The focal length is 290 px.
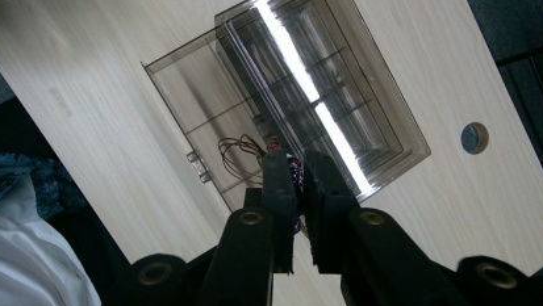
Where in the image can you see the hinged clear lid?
[191,83]

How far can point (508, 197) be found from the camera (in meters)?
0.449

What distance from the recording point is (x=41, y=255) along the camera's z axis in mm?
361

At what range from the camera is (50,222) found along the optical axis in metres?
0.385

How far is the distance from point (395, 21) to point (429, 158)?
0.669 ft

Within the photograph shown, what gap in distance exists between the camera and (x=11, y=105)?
40.5cm

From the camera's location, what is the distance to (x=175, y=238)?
370mm

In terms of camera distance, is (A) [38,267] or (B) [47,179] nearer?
(A) [38,267]

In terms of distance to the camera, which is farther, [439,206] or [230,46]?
[439,206]

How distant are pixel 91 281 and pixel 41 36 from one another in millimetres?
327

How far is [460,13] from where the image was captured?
420 mm

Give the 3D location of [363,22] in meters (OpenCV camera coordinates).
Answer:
(0.094, -0.133, 0.292)

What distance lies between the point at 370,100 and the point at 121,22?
0.321 metres

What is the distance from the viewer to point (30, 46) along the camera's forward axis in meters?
0.336

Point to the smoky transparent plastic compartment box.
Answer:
(388, 122)

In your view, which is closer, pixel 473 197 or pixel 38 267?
pixel 38 267

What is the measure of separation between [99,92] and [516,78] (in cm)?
155.2

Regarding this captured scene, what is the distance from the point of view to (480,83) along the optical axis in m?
0.430

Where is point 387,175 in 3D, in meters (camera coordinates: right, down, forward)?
(0.125, 0.024, 0.308)
